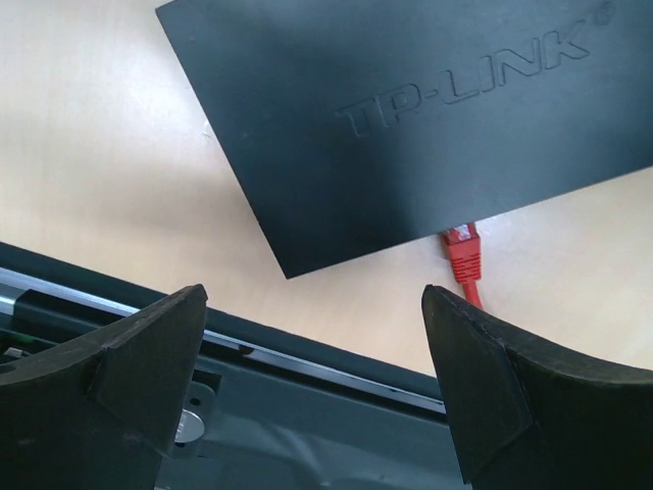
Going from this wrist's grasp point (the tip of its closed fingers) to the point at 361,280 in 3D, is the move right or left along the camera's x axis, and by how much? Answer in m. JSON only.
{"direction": "right", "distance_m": 0.021}

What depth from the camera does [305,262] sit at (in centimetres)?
15.6

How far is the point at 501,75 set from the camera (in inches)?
4.82

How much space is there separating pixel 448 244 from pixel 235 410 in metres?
0.16

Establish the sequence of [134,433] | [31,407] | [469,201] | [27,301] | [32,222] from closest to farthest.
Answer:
[31,407] → [134,433] → [469,201] → [32,222] → [27,301]

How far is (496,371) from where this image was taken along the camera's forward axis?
0.288 ft

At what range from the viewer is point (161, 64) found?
0.465 ft

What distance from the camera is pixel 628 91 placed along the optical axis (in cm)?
12.5

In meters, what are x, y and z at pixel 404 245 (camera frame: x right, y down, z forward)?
(0.034, -0.002, 0.179)

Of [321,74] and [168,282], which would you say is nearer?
[321,74]

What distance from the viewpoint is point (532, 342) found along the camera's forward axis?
0.09 meters

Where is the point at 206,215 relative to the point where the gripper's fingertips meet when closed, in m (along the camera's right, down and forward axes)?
(-0.047, -0.031, 0.021)

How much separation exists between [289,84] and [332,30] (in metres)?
0.02

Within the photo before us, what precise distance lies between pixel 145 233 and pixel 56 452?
0.383ft

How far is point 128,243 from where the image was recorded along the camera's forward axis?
0.18 m

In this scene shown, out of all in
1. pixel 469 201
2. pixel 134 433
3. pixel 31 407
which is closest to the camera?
pixel 31 407

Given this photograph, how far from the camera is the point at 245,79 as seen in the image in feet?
0.40

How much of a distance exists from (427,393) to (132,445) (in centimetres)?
17.5

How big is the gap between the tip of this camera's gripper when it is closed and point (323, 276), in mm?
37

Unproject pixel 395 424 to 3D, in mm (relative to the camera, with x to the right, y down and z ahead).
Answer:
(40, 104, 238)

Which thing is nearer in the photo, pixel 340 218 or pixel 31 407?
pixel 31 407

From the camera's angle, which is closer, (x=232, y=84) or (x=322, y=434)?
(x=232, y=84)

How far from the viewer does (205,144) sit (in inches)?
6.14

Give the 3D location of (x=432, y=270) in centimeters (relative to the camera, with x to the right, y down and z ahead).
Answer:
(4.8, 0.9, 18.6)

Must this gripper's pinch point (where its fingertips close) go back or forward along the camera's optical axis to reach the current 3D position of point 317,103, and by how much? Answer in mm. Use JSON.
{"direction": "back", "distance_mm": 24}

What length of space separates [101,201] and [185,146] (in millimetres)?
46

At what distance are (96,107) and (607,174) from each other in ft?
0.61
